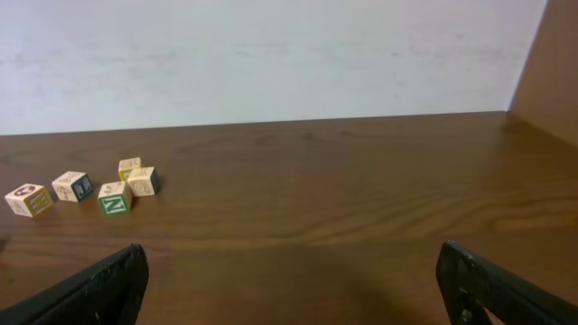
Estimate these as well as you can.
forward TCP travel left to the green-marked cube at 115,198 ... 9.3in
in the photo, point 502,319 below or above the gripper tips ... below
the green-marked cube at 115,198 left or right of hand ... left
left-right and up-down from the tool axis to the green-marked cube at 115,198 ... left 8.4in; down 4.7in
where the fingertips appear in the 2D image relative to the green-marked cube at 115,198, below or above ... below
